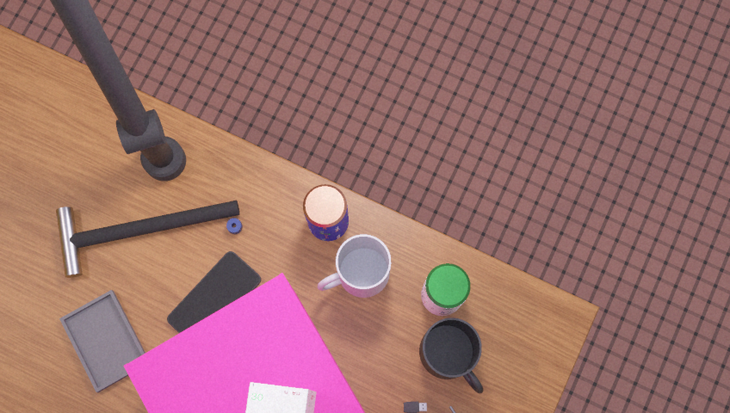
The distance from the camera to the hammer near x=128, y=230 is 1.4 metres.
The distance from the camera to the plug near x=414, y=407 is 1.4 metres.
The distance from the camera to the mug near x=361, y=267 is 1.4 metres.
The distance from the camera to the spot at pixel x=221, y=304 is 1.4 metres.
